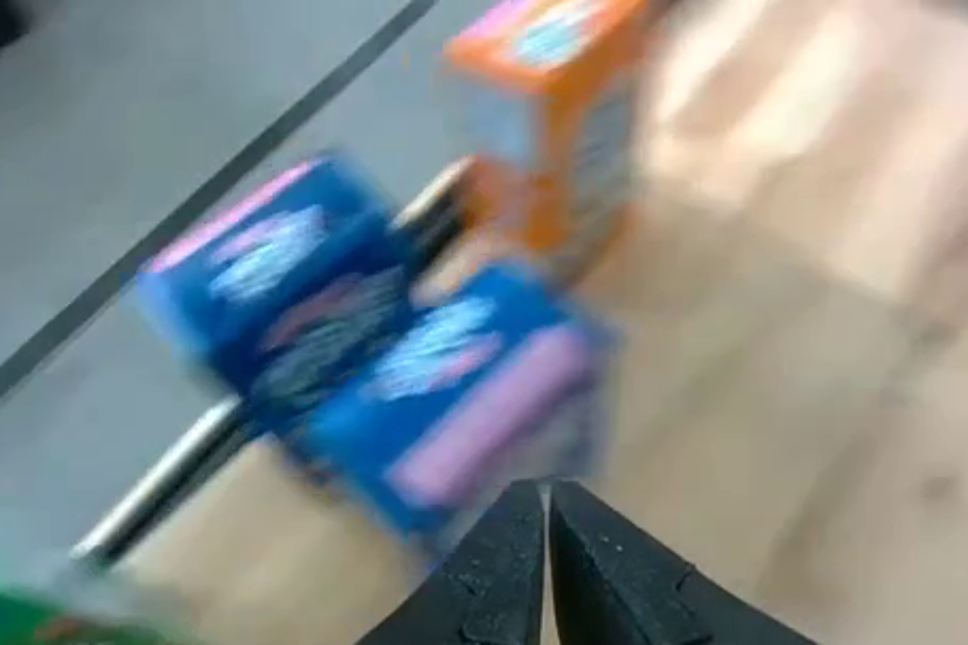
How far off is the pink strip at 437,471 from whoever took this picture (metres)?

About 0.155 m

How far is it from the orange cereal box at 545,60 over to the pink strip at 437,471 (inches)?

About 5.6 in

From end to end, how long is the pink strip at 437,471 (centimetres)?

About 5.7 cm

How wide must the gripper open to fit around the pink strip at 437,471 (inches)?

About 0.5 in

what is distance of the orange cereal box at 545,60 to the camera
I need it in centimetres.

About 22.0 cm

